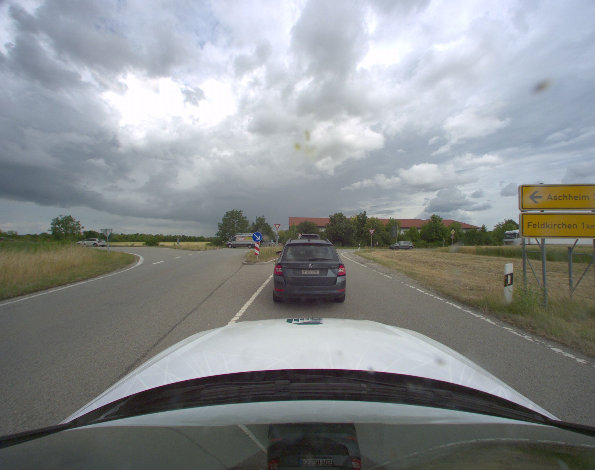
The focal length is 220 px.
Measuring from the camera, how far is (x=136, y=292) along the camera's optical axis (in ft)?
20.6

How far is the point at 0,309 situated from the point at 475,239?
6730 cm

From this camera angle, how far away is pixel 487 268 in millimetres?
12413

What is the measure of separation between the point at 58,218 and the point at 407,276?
220ft

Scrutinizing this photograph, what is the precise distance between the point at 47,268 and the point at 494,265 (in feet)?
77.5

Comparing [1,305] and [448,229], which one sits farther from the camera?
[448,229]

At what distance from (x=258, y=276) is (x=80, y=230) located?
61.2m

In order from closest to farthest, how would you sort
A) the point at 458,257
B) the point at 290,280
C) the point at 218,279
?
the point at 290,280 < the point at 218,279 < the point at 458,257

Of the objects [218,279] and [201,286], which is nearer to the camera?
[201,286]

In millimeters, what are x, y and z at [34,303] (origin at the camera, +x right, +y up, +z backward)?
(-6349, -1644, -5288)

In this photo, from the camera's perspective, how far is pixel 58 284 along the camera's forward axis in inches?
290

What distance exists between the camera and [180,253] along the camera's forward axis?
21.9 meters

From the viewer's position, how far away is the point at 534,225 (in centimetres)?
521

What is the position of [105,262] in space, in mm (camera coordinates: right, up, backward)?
(-12780, -1876, -14507)

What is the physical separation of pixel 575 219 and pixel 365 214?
56.1 meters

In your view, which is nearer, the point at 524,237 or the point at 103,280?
the point at 524,237

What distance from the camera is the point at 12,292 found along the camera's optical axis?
6.09m

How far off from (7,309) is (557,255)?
28798mm

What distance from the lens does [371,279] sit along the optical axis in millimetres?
8070

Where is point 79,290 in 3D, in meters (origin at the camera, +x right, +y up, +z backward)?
(-6.65, -1.67, -6.67)

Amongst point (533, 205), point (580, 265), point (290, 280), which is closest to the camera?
point (290, 280)

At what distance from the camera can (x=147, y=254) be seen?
810 inches

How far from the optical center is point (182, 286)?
22.8ft
